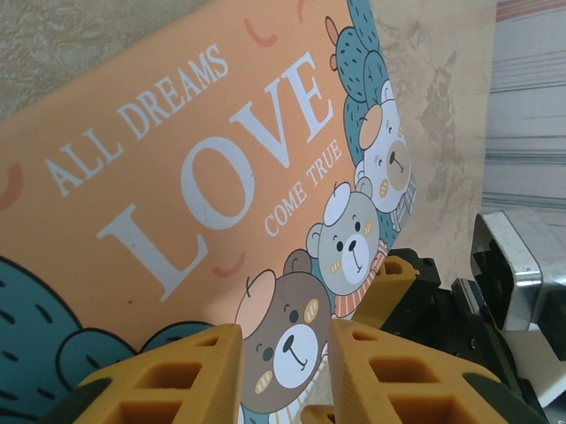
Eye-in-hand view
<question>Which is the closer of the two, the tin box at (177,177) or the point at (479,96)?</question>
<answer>The tin box at (177,177)</answer>
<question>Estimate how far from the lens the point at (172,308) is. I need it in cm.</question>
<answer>About 8.6 centimetres</answer>
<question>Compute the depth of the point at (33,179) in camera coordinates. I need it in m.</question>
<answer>About 0.062 metres</answer>
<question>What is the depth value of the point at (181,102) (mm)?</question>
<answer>About 81 millimetres</answer>
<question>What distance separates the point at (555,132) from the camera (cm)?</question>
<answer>About 51.7 centimetres</answer>
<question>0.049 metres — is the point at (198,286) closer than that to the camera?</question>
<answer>No</answer>
